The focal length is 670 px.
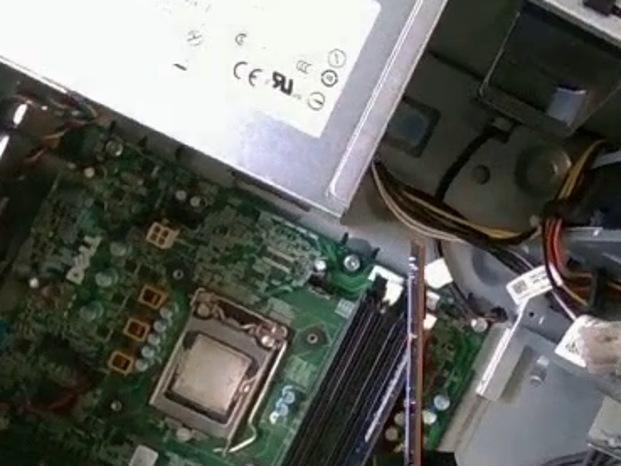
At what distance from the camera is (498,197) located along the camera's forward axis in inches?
13.57

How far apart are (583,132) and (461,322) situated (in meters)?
0.114

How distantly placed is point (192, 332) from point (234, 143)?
0.533 ft

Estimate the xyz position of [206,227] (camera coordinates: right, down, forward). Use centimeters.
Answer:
(-5.2, -0.2, 34.2)

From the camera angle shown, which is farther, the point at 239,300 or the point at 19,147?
the point at 239,300

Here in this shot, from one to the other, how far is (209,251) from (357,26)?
0.572ft

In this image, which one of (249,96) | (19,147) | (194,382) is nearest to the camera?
(249,96)

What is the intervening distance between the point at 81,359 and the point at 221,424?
0.258ft

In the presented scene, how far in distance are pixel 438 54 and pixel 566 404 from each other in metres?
0.199

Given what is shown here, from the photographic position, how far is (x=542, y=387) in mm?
350

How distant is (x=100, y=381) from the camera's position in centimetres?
34.5

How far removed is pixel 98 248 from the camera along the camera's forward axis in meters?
0.345

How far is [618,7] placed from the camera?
182 mm

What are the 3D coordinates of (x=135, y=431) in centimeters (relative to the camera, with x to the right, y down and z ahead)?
(-9.0, 10.3, 34.4)

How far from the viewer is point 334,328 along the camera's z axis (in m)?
0.340

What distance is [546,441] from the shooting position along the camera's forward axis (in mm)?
351

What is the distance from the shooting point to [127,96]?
199 millimetres

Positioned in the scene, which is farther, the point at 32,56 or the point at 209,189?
the point at 209,189

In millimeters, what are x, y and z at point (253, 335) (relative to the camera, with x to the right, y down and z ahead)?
(-29, 52, 337)

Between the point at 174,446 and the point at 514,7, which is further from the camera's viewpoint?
the point at 174,446

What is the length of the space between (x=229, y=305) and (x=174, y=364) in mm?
41

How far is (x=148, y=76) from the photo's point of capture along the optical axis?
19.8 centimetres

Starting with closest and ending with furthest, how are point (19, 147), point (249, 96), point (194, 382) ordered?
point (249, 96) < point (19, 147) < point (194, 382)
